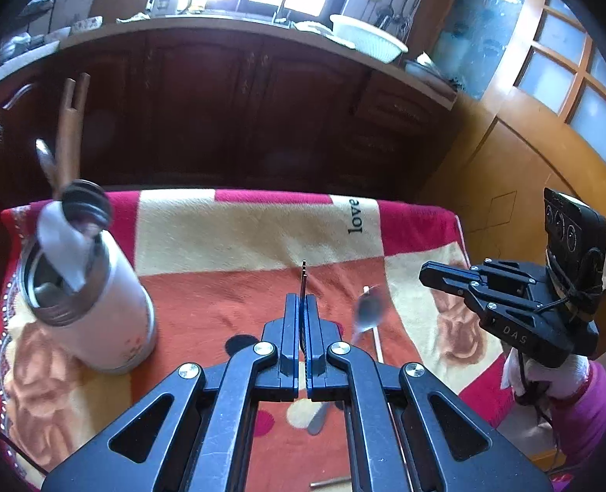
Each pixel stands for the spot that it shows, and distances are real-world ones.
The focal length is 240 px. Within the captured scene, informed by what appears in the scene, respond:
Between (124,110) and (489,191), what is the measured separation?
4.920 feet

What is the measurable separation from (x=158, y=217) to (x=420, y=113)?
44.10 inches

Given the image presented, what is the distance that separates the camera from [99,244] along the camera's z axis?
11.5 centimetres

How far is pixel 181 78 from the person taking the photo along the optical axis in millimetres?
598

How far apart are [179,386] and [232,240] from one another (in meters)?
0.227

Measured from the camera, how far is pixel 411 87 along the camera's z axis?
30.54 inches

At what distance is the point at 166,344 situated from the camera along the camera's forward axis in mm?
198

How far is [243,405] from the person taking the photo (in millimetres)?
55

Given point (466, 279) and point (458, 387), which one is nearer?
point (466, 279)

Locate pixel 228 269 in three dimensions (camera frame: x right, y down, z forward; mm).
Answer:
(-86, 27, 267)

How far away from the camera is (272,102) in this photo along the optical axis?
2.542ft

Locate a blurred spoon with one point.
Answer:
[368,309]

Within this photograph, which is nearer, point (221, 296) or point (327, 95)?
point (221, 296)

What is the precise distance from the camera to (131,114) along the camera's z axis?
62.6 centimetres

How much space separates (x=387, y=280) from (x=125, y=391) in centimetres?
36.3

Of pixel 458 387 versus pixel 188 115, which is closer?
pixel 458 387

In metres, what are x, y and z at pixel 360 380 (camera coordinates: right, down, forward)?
(0.018, 0.042, 0.066)

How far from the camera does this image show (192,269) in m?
0.250
